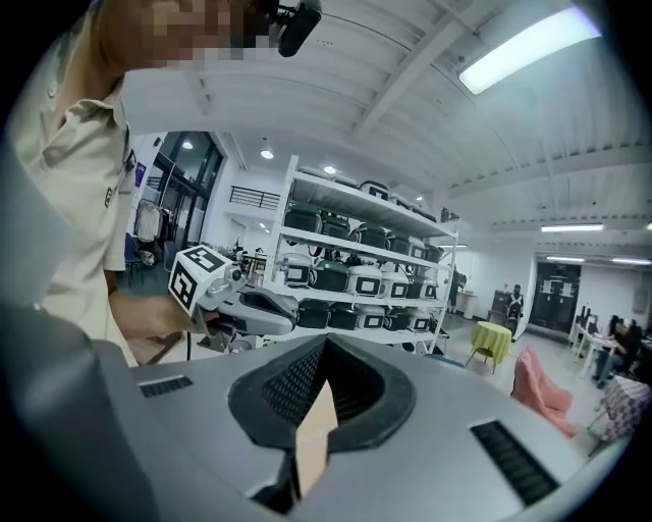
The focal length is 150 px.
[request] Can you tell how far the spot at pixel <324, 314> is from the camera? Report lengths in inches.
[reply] Looks like 52.7 in.
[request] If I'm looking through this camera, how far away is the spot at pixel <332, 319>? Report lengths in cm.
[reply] 141.1 cm.
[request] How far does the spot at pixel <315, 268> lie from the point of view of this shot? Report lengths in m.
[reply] The spot at pixel <315, 268> sits about 1.274 m away.
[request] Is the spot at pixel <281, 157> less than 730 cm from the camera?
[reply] Yes
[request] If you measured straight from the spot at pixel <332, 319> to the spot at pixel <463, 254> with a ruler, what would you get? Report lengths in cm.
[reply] Approximately 550.9 cm.
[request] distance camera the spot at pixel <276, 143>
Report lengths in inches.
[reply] Somewhere near 172.6 in.
